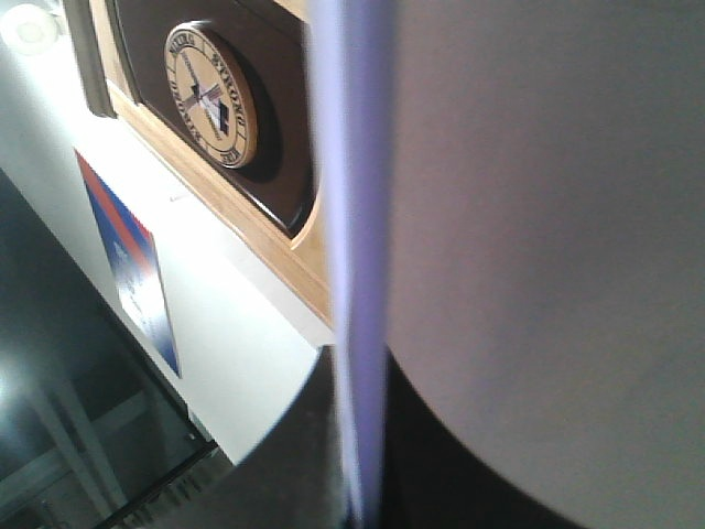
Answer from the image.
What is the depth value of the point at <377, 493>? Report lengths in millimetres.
79 mm
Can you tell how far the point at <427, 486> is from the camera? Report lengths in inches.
3 in
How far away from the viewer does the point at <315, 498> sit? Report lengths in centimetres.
6 cm
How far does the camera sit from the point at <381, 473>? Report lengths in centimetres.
8 cm
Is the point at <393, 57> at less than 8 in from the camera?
no
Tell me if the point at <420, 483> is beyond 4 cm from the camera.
yes
